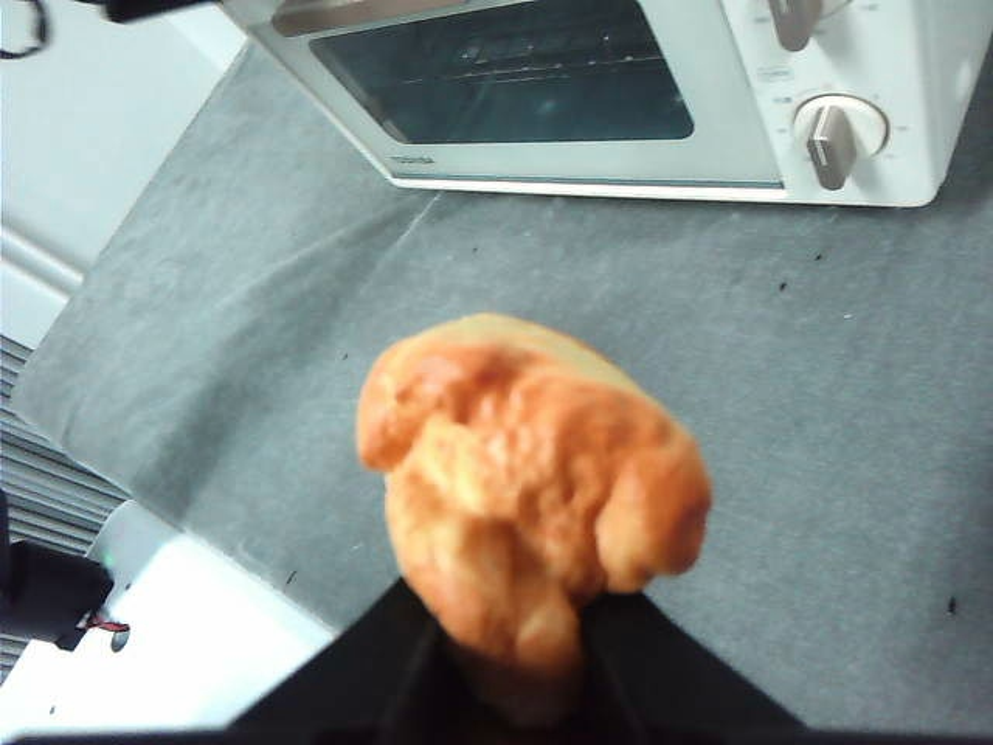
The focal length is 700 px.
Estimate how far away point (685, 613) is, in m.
0.306
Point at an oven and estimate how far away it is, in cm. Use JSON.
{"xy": [621, 79], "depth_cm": 33.6}
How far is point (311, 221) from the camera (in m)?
0.619
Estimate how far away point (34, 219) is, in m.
1.338
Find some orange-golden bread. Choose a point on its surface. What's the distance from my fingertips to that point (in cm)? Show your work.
Where the fingertips would meet: at (514, 538), depth ≈ 12.3 cm
Orange-golden bread: at (520, 489), depth ≈ 8.3 cm
Forward = object depth − fingertip depth = 8.3 − 12.3 = -4.0 cm
Right of the fingertips ≈ 0.0 cm
Down from the fingertips ≈ -1.6 cm
Straight-line distance = √(forward² + right² + down²) = √((-4.0)² + 0.0² + (-1.6)²) = 4.3 cm
